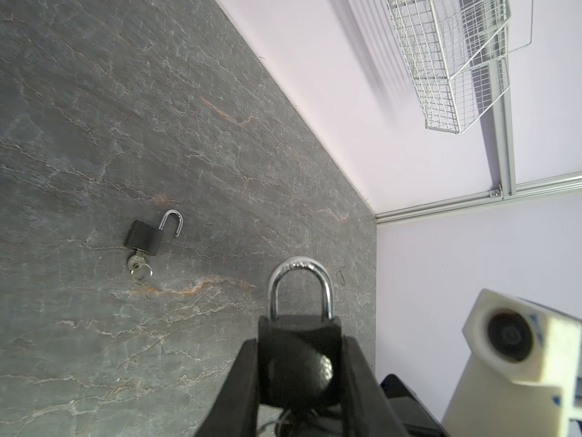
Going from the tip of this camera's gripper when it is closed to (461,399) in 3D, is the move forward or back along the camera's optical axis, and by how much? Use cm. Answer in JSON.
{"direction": "forward", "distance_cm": 3.6}

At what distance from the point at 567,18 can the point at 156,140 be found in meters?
0.648

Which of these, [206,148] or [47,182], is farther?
[206,148]

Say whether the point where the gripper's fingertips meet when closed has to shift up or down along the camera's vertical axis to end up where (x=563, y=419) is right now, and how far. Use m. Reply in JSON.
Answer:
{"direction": "down", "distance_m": 0.023}

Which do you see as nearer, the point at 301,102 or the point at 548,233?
the point at 301,102

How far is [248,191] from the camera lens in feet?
1.381

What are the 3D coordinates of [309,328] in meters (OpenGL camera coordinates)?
(0.007, -0.038, -0.090)

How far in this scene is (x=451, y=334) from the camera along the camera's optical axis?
65.5 centimetres

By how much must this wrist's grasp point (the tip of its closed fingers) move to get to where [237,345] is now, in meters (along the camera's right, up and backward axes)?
(-0.077, -0.120, -0.260)

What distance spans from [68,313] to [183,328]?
0.113 metres

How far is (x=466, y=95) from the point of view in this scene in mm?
520

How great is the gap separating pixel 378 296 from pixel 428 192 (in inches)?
14.20

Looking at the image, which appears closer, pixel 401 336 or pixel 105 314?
pixel 105 314

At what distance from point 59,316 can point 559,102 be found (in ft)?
2.789

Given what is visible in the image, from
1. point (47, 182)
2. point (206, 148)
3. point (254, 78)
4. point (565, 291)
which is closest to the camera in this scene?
point (47, 182)

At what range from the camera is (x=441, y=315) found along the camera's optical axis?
0.686m

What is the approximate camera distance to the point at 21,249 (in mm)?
209

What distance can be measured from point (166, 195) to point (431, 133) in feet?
2.082

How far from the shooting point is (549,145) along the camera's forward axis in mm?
571

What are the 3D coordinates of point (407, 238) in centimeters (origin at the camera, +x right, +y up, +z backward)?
(40.2, -6.4, -84.5)

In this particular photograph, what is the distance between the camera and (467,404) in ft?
0.419

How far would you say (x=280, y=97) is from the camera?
1.791 ft

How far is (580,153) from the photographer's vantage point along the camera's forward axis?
57.5cm

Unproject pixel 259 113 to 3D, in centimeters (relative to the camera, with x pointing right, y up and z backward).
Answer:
(-6.1, 19.4, -48.2)

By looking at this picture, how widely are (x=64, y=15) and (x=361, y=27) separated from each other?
454 millimetres

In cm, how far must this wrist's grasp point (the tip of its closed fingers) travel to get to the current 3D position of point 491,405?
10.4

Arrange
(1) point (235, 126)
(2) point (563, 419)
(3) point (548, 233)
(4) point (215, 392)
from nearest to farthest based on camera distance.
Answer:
(2) point (563, 419), (4) point (215, 392), (1) point (235, 126), (3) point (548, 233)
